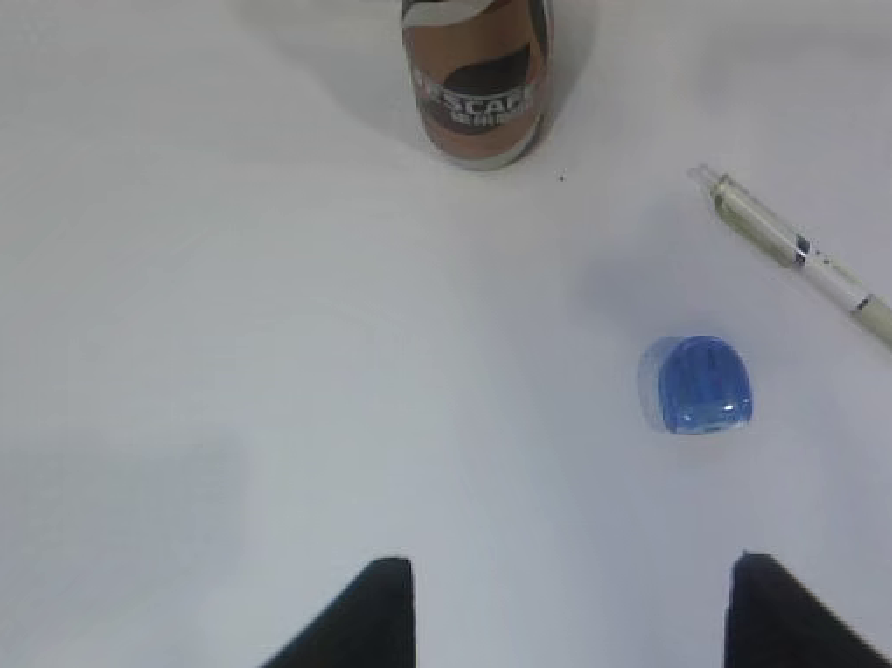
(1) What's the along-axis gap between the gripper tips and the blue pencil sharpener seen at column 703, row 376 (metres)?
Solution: 0.235 m ahead.
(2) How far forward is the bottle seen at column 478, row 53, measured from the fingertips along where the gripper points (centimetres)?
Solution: Still 22.3 cm.
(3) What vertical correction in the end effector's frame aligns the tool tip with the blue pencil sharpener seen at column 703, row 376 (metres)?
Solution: Go 0.050 m down.
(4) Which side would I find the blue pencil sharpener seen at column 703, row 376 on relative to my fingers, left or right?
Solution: Easy: right.
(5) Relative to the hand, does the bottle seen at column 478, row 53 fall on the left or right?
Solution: I'd say left.
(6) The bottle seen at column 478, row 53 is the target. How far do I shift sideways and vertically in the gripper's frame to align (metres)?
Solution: The gripper should go 0.031 m left and 0.075 m up.
